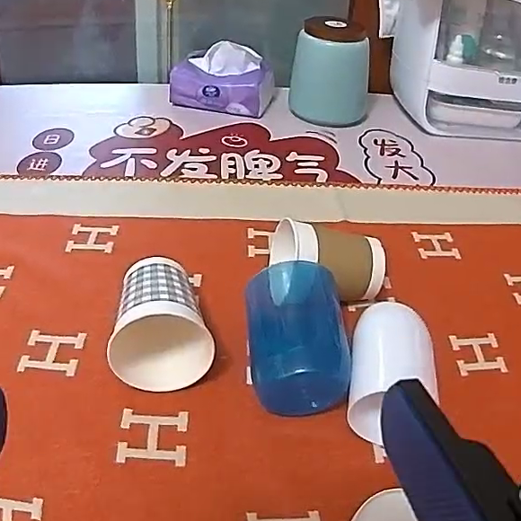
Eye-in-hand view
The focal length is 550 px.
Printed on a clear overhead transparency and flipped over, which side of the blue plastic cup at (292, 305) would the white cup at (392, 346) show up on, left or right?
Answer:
left
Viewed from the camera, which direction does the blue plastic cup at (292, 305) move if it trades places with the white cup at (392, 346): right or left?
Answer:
right
